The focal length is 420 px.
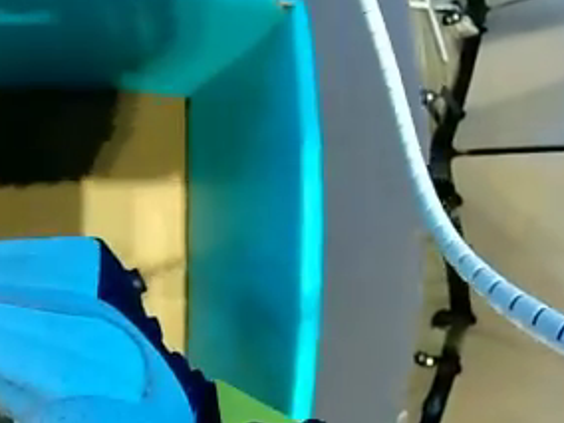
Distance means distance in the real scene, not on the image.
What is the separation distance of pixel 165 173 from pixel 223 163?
0.06m

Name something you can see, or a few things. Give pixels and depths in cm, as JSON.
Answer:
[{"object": "open shoebox", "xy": [269, 193], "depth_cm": 17.6}]

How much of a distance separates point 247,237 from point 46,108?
0.15 m

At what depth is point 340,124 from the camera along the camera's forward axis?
339mm

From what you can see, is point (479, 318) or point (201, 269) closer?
point (201, 269)

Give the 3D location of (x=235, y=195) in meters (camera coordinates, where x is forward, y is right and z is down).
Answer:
(0.206, -0.023, -0.008)

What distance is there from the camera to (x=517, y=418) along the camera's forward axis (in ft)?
4.15

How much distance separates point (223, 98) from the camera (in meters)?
0.22

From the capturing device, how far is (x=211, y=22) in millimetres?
159

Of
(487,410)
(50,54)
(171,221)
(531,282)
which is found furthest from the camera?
(487,410)

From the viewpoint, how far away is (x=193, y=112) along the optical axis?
25.9 cm

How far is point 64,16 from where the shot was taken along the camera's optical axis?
0.447 ft

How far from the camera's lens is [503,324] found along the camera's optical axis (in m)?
1.44

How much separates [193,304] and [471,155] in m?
1.36

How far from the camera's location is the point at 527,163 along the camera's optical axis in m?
1.18

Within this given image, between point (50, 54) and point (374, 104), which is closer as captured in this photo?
point (50, 54)

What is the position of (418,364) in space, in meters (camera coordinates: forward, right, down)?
(1.598, 0.587, 0.612)

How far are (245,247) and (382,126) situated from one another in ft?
0.72
